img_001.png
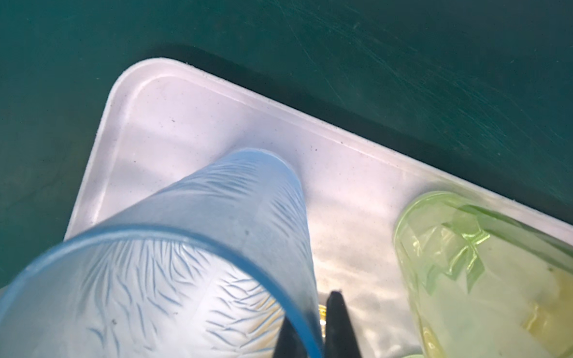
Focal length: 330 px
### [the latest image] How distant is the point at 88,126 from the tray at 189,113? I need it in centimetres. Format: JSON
{"value_cm": 6.9}

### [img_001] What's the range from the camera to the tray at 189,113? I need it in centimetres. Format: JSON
{"value_cm": 20.9}

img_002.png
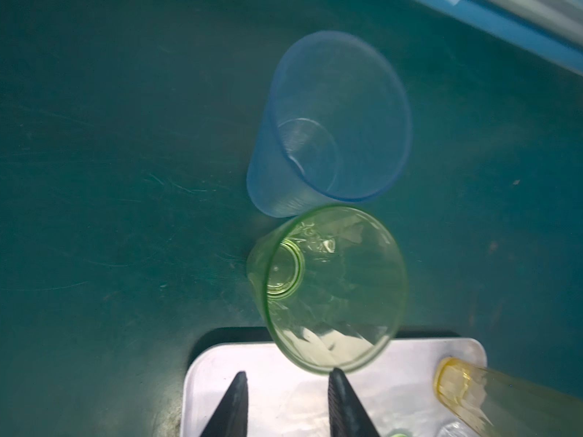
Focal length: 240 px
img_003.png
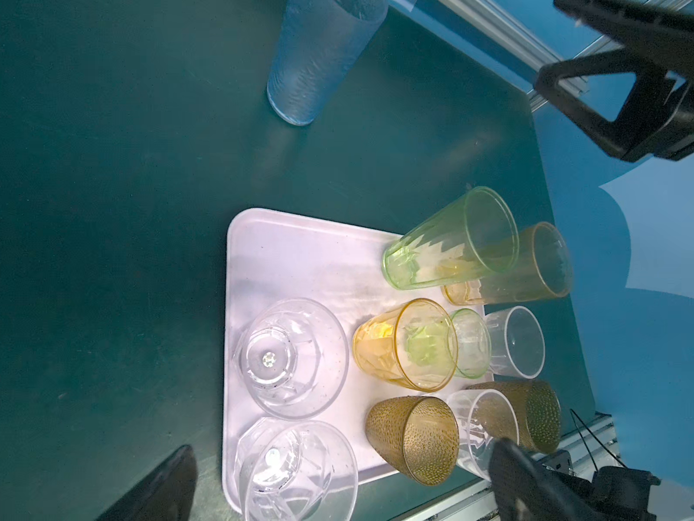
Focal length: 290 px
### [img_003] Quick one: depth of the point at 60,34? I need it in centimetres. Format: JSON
{"value_cm": 26.3}

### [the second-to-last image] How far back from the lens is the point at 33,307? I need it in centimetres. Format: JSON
{"value_cm": 18.7}

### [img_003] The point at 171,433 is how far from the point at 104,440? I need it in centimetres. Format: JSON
{"value_cm": 4.5}

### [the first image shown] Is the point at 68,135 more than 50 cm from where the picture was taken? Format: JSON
{"value": false}

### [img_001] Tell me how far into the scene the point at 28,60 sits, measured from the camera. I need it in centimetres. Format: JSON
{"value_cm": 21.3}

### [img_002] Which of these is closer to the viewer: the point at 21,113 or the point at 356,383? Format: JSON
{"value": "point at 21,113"}

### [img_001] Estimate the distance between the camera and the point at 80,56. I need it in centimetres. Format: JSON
{"value_cm": 20.9}

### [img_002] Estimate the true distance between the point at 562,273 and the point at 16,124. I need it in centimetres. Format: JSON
{"value_cm": 70.6}

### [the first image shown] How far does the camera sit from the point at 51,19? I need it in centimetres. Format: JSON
{"value_cm": 20.6}

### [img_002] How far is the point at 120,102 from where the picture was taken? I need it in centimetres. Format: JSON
{"value_cm": 22.2}

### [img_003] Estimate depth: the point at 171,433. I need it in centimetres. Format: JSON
{"value_cm": 22.6}

